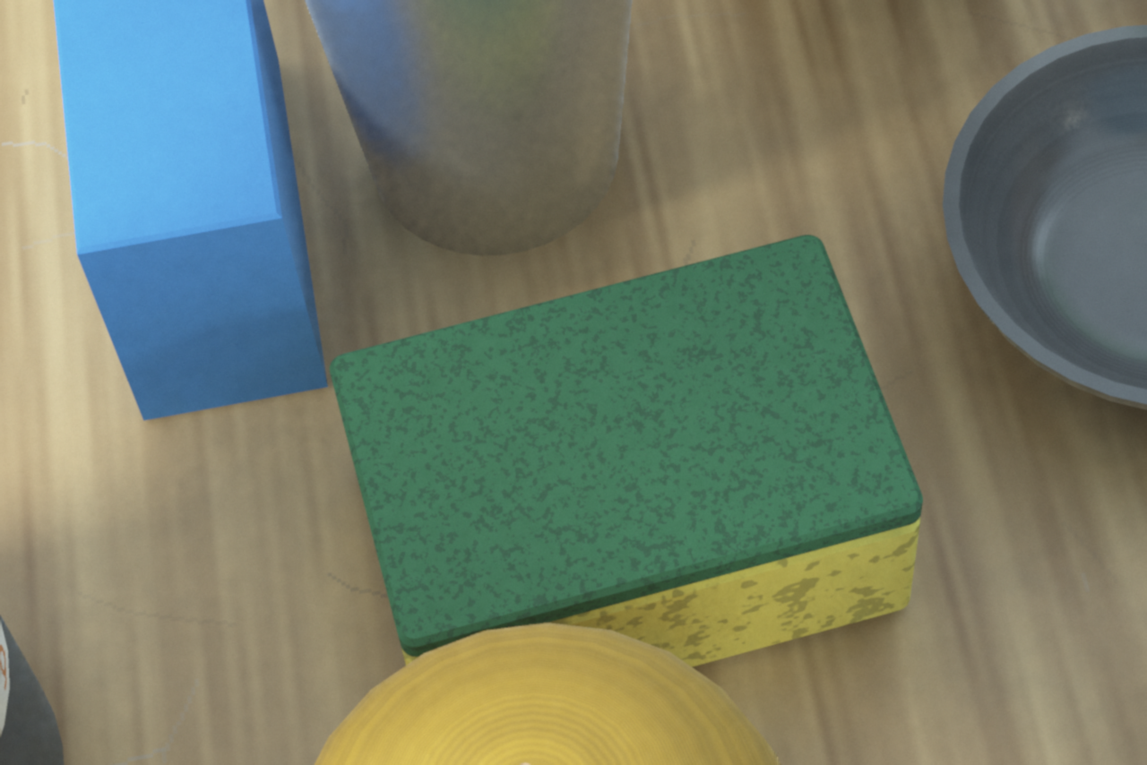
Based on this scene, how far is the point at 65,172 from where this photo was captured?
0.516 metres

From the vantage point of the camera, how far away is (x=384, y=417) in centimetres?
43.5

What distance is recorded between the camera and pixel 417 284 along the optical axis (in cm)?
49.7

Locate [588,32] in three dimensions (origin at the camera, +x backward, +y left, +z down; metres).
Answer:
(-0.445, -0.003, -0.062)

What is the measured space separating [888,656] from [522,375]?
83 mm

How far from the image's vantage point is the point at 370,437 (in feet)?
1.422

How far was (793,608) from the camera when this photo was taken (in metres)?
0.440

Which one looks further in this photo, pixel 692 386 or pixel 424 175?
pixel 424 175

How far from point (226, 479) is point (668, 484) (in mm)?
96

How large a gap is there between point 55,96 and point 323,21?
102mm

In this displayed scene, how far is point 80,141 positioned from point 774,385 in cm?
13.0

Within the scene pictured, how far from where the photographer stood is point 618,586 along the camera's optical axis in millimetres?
416

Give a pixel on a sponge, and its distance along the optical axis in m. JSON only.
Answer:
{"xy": [639, 463], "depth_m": 0.428}

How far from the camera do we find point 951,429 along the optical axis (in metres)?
0.473

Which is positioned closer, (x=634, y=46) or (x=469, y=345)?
(x=469, y=345)

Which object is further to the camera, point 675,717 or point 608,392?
point 608,392

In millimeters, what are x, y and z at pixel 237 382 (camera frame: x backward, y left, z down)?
(-478, 64, 0)

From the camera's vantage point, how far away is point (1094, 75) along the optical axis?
1.617 feet
